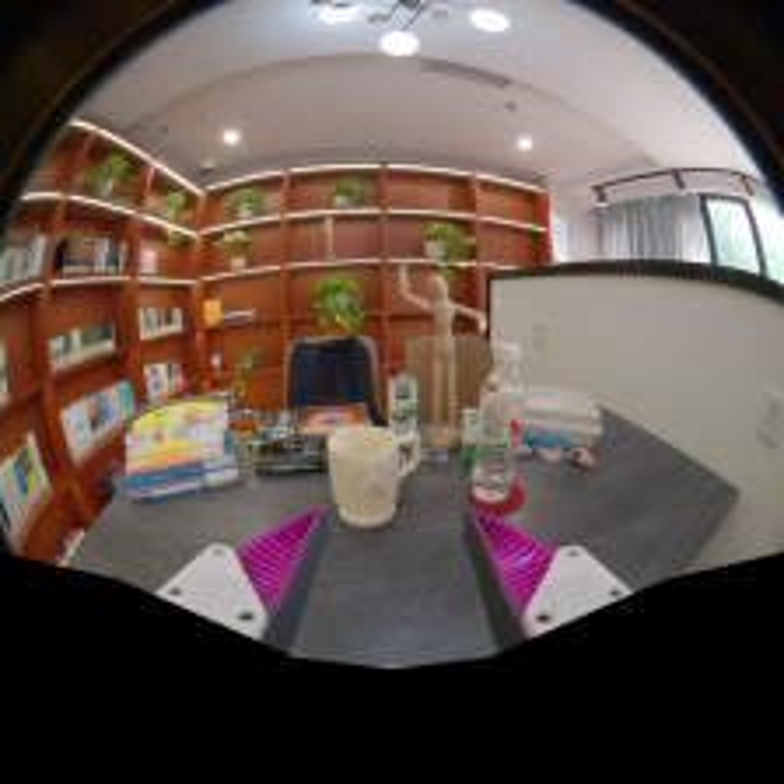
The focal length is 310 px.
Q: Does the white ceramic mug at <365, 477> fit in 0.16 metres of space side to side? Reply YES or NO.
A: YES
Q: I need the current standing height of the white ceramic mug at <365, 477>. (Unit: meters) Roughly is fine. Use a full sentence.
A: In this pose, the height of the white ceramic mug at <365, 477> is 0.11 metres.
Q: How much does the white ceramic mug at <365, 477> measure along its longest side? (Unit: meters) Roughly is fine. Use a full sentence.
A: At full length, the white ceramic mug at <365, 477> measures close to 0.13 metres.
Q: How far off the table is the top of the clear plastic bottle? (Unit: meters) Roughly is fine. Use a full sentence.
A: The top of the clear plastic bottle is 0.22 metres above the table.
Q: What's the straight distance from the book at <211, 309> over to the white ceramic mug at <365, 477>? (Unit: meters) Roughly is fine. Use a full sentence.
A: The 3D distance between the book at <211, 309> and the white ceramic mug at <365, 477> comes to 2.58 metres.
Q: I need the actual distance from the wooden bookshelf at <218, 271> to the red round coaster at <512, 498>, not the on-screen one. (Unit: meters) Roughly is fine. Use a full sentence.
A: Measured in 3D, the distance from the wooden bookshelf at <218, 271> to the red round coaster at <512, 498> is 2.84 metres.
